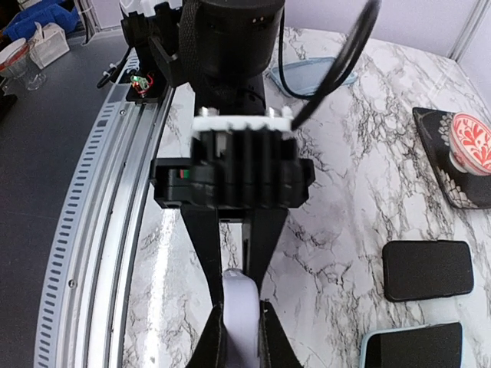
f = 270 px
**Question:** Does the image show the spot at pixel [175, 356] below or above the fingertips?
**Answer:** The spot at pixel [175, 356] appears below the fingertips in the image.

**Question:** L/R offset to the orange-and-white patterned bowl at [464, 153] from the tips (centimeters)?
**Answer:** I'd say 32.1 cm to the right.

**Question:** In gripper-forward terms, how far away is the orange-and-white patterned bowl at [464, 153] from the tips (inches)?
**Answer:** 8.2 in forward.

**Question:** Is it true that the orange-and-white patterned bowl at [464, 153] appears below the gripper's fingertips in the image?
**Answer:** No.

